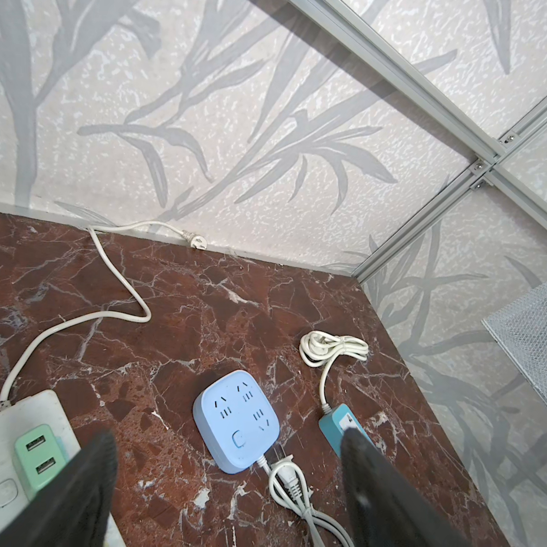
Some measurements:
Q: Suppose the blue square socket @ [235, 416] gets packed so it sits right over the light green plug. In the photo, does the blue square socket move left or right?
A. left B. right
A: A
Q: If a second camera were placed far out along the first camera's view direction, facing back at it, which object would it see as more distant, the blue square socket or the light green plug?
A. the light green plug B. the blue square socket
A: A
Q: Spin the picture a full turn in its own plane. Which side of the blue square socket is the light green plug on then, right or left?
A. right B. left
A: B
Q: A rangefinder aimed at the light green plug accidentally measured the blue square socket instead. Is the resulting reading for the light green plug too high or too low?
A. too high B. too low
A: A
